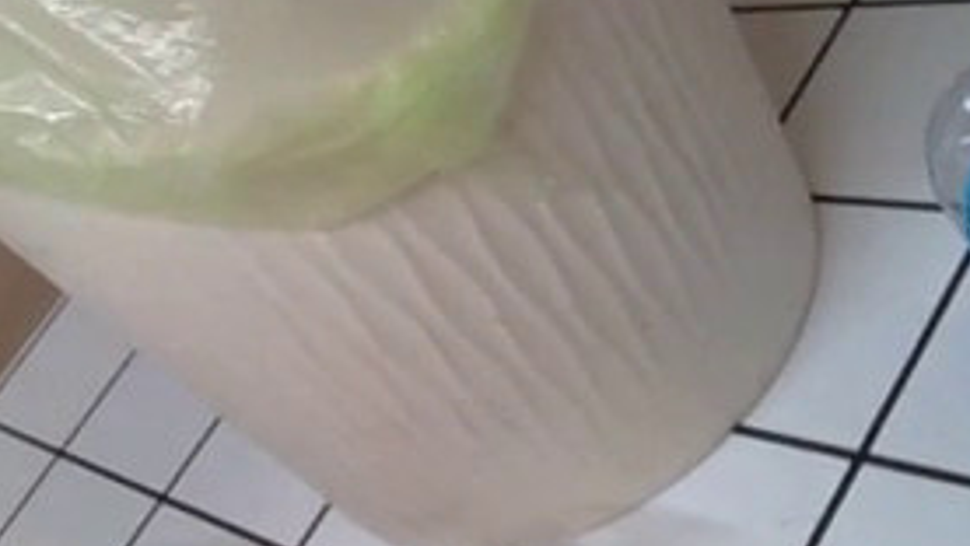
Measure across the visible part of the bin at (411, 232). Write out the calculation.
Real size ~ 20.5 cm
Opposite edges: (196, 387), (752, 61)
Size in the image = sqrt((752 - 196)**2 + (387 - 61)**2) = 645 px
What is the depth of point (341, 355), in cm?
40.1
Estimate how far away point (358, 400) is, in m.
0.417
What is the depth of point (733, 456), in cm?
45.5
